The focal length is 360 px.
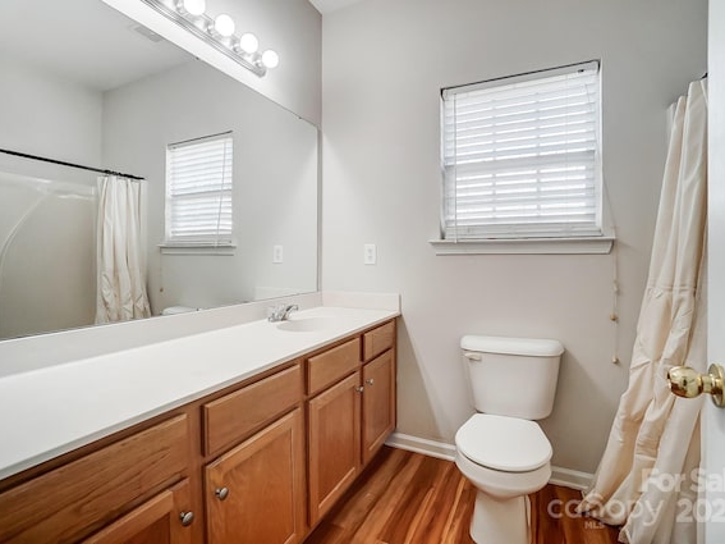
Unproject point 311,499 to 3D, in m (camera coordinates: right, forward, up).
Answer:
(-0.18, 1.30, -0.83)

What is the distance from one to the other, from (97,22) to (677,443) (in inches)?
96.9

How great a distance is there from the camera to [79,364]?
108 cm

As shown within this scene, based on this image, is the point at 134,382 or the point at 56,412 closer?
the point at 56,412

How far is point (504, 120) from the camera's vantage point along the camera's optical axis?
1.85 metres

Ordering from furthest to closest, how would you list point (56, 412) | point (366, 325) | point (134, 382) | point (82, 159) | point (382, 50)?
point (382, 50) > point (366, 325) > point (82, 159) > point (134, 382) > point (56, 412)

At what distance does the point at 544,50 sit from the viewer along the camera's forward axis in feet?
5.73

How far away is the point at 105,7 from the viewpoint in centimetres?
117

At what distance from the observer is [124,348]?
1.22 metres

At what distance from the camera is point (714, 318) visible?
63 centimetres

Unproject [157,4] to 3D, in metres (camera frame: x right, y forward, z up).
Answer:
(-0.75, 1.31, 0.98)

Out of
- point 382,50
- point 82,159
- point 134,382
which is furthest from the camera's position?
point 382,50

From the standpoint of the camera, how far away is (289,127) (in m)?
2.05

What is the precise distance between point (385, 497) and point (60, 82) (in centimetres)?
200

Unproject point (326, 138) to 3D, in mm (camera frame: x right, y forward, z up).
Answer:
(-226, 2275, 844)

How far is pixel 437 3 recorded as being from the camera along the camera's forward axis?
195 cm

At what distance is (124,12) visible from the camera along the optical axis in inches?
48.2

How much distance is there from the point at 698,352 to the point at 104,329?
2085 millimetres

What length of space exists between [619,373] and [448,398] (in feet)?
2.71

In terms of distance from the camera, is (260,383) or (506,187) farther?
(506,187)

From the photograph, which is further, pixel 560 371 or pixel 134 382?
pixel 560 371

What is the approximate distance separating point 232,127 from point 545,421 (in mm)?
2093

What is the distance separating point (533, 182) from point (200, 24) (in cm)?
166
